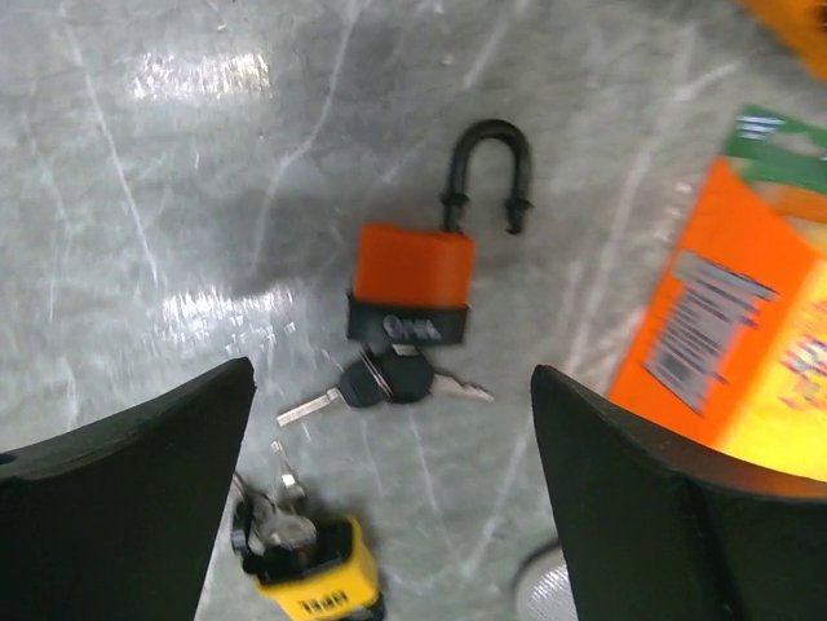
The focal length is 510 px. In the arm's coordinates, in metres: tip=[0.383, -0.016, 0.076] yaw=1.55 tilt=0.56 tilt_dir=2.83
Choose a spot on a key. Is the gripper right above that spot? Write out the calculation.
Key: pixel (363, 387)
Going straight down, the gripper lands at: (378, 329)
Gap right in the image ≈ -0.004 m
Gap up in the image ≈ -0.032 m
Image right, in the arm's axes = (cos(yaw), sin(yaw)) = (cos(1.55), sin(1.55)) = (0.021, 1.000)
Image up, in the arm's axes = (-sin(yaw), cos(yaw)) = (-1.000, 0.021)
Move = gap right · image right + gap up · image up = -0.004 · (0.021, 1.000) + (-0.032) · (-1.000, 0.021) = (0.032, -0.005) m
Goal = tip + move = (0.383, -0.016) + (0.032, -0.005) = (0.415, -0.021) m
Length of the move = √(0.032² + (-0.005)²) = 0.032 m
Lined up (within 0.02 m)? 0.032 ≥ 0.02, so no
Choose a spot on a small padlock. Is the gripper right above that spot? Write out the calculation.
Small padlock: pixel (411, 281)
Going straight down, the gripper lands at: (378, 329)
Gap right in the image ≈ 0.012 m
Gap up in the image ≈ 0.017 m
Image right, in the arm's axes = (cos(yaw), sin(yaw)) = (cos(1.55), sin(1.55)) = (0.021, 1.000)
Image up, in the arm's axes = (-sin(yaw), cos(yaw)) = (-1.000, 0.021)
Move = gap right · image right + gap up · image up = 0.012 · (0.021, 1.000) + 0.017 · (-1.000, 0.021) = (-0.017, 0.012) m
Goal = tip + move = (0.383, -0.016) + (-0.017, 0.012) = (0.366, -0.004) m
Length of the move = √((-0.017)² + 0.012²) = 0.021 m
Lined up (within 0.02 m)? 0.021 ≥ 0.02, so no
